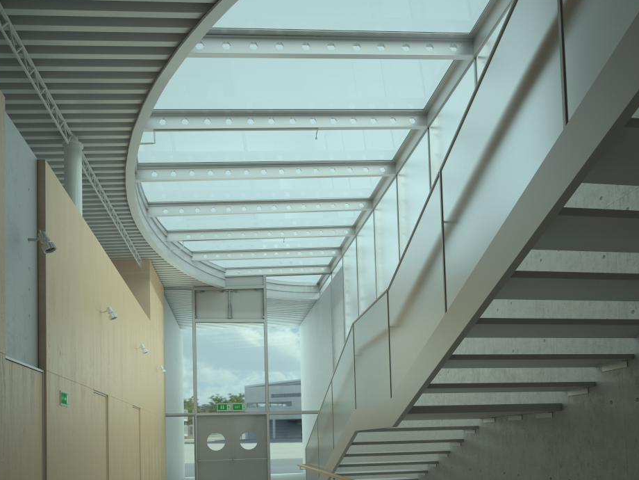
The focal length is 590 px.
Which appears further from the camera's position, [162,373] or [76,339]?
[162,373]

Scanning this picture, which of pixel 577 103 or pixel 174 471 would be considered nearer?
pixel 577 103

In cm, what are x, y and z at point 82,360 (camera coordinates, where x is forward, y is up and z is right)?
(701, -140, -284)

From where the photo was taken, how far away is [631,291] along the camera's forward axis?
3.63m

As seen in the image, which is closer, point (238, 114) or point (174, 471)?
point (238, 114)

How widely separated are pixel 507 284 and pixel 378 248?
891 centimetres

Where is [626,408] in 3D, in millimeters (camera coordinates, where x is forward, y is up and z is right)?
(4275, -1228, 2335)

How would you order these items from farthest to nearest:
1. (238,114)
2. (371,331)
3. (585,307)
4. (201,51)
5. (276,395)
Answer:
1. (276,395)
2. (238,114)
3. (201,51)
4. (371,331)
5. (585,307)

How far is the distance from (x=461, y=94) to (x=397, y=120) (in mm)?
1385

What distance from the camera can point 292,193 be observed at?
1228 centimetres

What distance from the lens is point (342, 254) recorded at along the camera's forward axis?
52.5ft

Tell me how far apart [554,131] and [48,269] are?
16.2ft

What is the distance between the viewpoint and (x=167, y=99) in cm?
872

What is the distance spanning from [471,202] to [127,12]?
4131 millimetres

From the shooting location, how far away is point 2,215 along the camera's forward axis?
16.2 ft

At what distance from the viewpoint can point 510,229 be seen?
3098mm

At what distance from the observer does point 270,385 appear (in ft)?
53.5

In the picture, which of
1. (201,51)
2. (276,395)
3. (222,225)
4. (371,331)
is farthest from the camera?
(276,395)

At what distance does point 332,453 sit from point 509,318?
192 inches

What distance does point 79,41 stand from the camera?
260 inches

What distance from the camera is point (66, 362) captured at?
6317mm

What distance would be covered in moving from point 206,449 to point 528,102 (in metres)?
14.5

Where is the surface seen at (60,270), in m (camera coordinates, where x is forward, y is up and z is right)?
(6.45, -0.33, -2.72)
